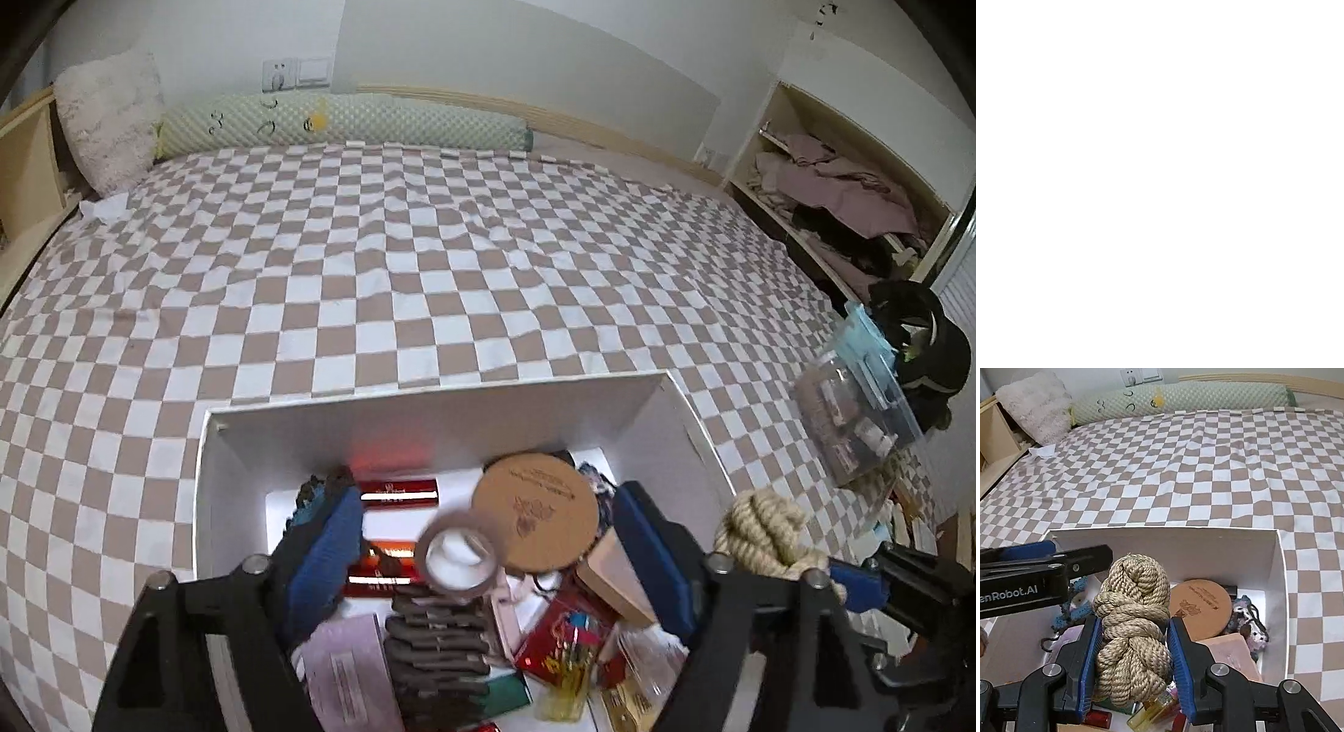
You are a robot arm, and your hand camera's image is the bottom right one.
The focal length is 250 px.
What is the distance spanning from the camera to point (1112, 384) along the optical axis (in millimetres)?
896

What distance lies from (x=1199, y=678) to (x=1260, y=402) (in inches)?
36.26

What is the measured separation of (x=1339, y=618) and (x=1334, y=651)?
0.161 feet

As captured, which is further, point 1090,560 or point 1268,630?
point 1268,630

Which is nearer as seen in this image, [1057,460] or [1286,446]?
[1286,446]

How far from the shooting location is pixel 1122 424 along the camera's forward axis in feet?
2.72

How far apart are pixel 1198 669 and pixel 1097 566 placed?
10.7cm

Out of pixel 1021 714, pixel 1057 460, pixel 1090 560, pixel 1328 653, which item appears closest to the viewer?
pixel 1021 714

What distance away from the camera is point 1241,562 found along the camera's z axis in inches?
11.39

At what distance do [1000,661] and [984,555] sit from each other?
6.63 inches

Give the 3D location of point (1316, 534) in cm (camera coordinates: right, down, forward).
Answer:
(26.3, -2.9, 35.9)

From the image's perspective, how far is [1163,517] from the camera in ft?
1.51

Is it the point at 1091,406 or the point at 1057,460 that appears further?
the point at 1091,406

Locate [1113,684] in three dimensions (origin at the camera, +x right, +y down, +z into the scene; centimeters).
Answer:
(-1.8, 5.4, 8.7)

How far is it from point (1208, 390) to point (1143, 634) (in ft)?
3.05

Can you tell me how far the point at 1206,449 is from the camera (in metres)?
0.59

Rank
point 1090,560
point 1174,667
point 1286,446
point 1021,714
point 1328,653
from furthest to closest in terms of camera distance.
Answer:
point 1286,446 → point 1328,653 → point 1090,560 → point 1174,667 → point 1021,714

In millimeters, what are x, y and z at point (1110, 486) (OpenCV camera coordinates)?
(-119, -151, 559)

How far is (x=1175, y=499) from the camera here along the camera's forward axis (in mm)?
482

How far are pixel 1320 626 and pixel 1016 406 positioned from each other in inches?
42.22

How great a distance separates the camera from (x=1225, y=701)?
0.204 feet

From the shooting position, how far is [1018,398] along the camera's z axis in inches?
26.72

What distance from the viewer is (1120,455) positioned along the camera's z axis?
26.82 inches
